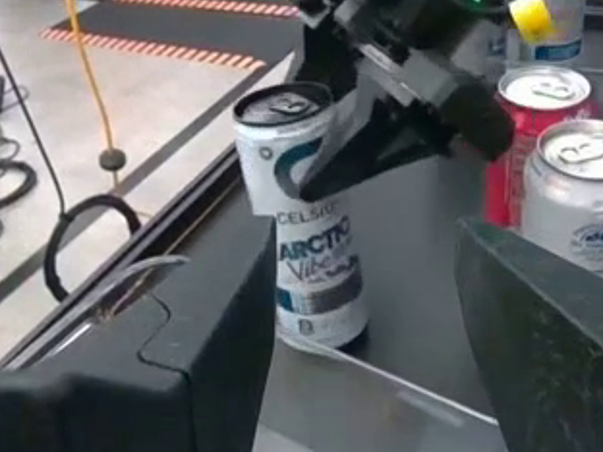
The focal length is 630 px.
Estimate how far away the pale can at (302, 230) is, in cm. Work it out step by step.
Real size ≈ 15.2 cm
Opposite edges: (278, 85), (321, 344)
Apparent size = √((321 - 278)² + (344 - 85)²) = 263 px
Depth = focal length × real size / apparent size = 630 × 15.2 / 263 = 36.4 cm
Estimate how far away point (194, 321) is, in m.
0.07
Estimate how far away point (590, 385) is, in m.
0.06
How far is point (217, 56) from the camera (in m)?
2.79
